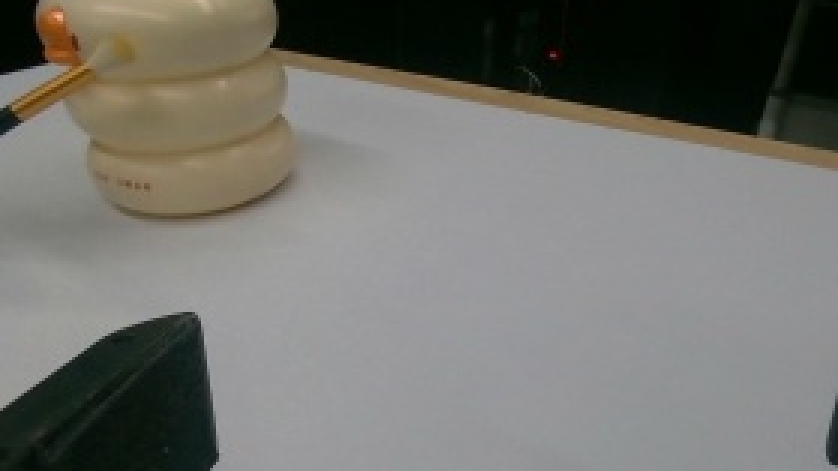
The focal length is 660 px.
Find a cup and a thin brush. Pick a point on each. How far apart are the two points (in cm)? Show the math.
Cup: pixel (178, 115), depth ≈ 28.2 cm
Thin brush: pixel (112, 55), depth ≈ 26.4 cm
Offset across the image ≈ 2.7 cm
Depth offset = 28.2 - 26.4 = 1.8 cm
Straight-line distance = sqrt(offset across the image^2 + depth offset^2) = sqrt(2.7^2 + 1.8^2) = 3.2 cm
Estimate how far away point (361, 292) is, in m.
0.265
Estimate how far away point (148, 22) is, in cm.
26.0
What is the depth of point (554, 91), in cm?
195.0
